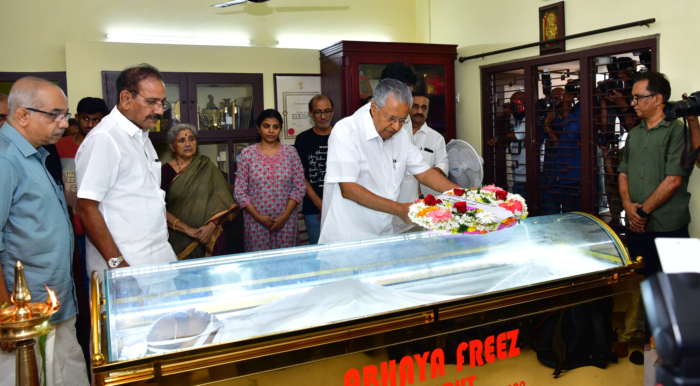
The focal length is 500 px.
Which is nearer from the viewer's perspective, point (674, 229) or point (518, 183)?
point (674, 229)

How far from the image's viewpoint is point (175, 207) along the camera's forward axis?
347cm

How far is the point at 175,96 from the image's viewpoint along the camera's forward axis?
14.5 feet

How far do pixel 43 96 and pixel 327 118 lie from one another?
2.35 m

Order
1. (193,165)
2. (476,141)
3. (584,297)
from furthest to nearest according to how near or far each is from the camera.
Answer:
(476,141), (193,165), (584,297)

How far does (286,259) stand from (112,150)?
33.1 inches

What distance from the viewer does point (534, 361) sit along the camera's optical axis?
1925 millimetres

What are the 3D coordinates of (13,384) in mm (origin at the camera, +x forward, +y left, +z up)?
(1771, 1187, -674)

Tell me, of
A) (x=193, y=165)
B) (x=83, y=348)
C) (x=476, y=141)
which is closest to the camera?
(x=83, y=348)

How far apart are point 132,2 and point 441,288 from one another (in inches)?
154

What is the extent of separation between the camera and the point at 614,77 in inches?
145

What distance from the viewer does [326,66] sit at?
4.88 metres

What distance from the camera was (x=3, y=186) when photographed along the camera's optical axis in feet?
5.66

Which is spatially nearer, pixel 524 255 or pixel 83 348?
pixel 524 255

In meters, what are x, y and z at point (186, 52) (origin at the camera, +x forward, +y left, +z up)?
(4.49, 1.46, 1.26)

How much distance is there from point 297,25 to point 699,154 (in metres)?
3.66

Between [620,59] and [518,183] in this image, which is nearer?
[620,59]

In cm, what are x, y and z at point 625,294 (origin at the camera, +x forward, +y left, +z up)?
(215, -118, -43)

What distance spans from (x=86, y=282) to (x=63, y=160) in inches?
35.0

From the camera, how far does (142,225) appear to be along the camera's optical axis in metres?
2.16

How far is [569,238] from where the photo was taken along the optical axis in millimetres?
2297

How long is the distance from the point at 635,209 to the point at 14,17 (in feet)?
16.0

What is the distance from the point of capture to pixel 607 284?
2094 millimetres
